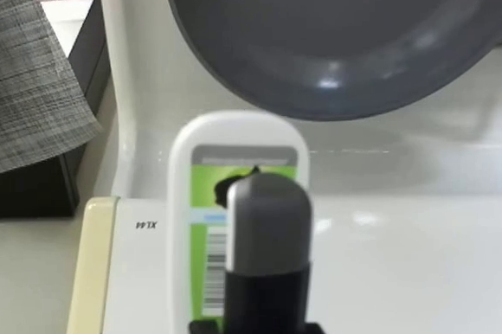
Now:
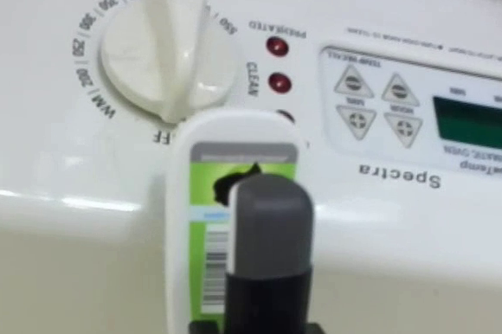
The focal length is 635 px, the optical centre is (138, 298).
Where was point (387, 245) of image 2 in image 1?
out of view
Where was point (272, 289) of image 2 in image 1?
moved
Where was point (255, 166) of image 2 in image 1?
moved
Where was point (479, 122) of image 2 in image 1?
out of view
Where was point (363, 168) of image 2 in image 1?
out of view
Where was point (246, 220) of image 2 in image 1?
moved
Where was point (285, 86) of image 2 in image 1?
out of view
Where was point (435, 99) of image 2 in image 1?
out of view
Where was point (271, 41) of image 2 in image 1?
out of view
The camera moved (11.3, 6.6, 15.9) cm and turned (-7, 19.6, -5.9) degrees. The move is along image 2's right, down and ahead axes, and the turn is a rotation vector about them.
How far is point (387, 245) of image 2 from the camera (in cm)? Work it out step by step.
In image 1: out of view, so can't triangulate
Depth ≈ 22.7 cm
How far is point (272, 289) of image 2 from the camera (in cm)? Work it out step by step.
In image 1: it moved, so can't triangulate
Depth ≈ 14.6 cm
